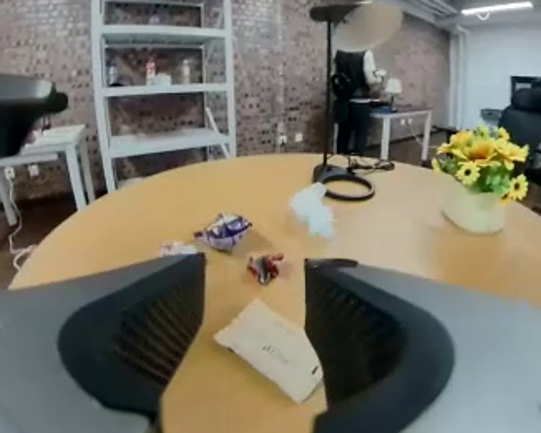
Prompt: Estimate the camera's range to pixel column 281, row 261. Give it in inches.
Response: Relative to the camera, pixel column 281, row 261 sits at a depth of 14.8 in.

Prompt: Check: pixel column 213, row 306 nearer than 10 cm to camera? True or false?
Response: false

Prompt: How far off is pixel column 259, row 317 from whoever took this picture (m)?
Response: The depth of pixel column 259, row 317 is 0.283 m.

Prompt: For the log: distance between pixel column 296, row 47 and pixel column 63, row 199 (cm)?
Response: The real-world distance between pixel column 296, row 47 and pixel column 63, row 199 is approximately 287.4 cm.

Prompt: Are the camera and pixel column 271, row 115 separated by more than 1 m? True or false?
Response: true

